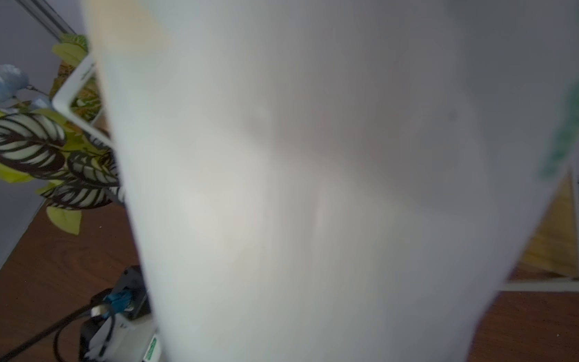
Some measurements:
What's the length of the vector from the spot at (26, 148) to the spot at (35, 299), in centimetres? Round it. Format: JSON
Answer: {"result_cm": 39}
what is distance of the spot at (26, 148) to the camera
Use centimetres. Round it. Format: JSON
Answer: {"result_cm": 24}
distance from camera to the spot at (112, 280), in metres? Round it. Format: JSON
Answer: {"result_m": 0.45}
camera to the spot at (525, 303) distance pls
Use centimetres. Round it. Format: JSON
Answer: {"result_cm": 39}
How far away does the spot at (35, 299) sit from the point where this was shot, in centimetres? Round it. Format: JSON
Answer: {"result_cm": 45}
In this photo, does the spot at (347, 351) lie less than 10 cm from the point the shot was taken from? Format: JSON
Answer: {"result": true}
